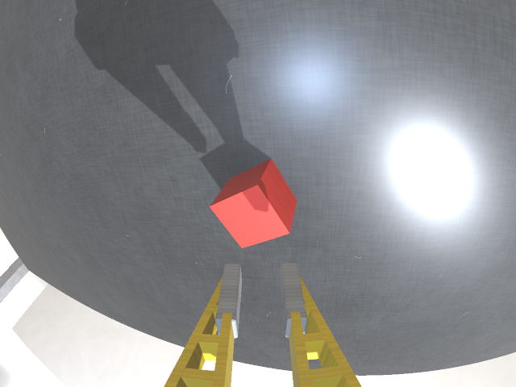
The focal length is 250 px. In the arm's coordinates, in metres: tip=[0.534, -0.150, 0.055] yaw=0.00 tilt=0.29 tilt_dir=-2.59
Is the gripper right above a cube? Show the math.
Cube: pixel (255, 205)
Spot straight below the gripper: (276, 224)
Gap right in the image ≈ -0.012 m
Gap up in the image ≈ 0.012 m
Image right, in the arm's axes = (cos(yaw), sin(yaw)) = (cos(0.00), sin(0.00)) = (1.000, 0.000)
Image up, in the arm's axes = (-sin(yaw), cos(yaw)) = (0.000, 1.000)
Move = gap right * image right + gap up * image up = -0.012 * (1.000, 0.000) + 0.012 * (0.000, 1.000) = (-0.012, 0.012) m
New position = tip + move = (0.534, -0.150) + (-0.012, 0.012) = (0.522, -0.138) m
Length of the move = sqrt((-0.012)^2 + 0.012^2) = 0.017 m
Lined up (within 0.02 m)? 0.017 < 0.02, so yes
